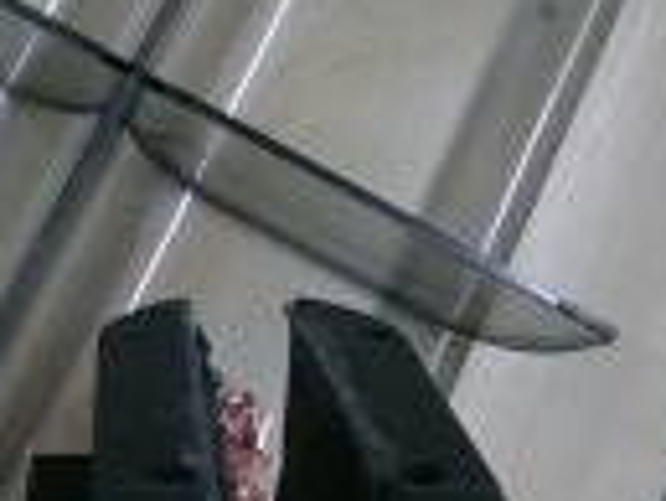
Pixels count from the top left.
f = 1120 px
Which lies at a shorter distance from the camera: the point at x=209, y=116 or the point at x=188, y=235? point at x=209, y=116
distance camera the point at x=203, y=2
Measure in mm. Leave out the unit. 148
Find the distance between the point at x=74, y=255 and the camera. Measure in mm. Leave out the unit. 136
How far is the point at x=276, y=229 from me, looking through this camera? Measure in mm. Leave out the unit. 142
